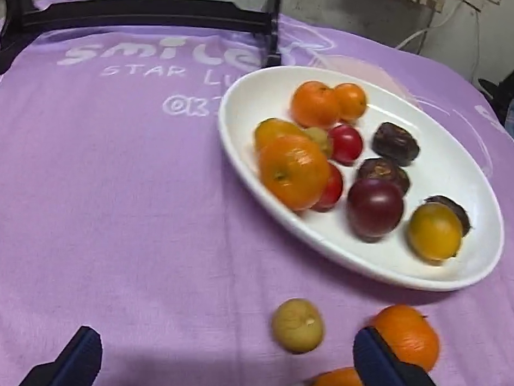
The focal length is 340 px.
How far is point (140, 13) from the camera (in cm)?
34.7
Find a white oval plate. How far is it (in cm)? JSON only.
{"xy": [457, 154], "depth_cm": 27.6}
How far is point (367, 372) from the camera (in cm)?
10.0
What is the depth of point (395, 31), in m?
0.871
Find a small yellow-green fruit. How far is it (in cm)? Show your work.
Location: (297, 325)
Opposite edges: (274, 338), (320, 315)
Size in pixels = √((320 - 274)² + (338 - 315)²) = 51 px
Physical size ≈ 2.5 cm
Distance from the camera = focal length × physical size / size in pixels = 340 × 2.5 / 51 = 16.7 cm
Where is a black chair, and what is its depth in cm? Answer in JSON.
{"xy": [144, 7], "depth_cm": 34.3}
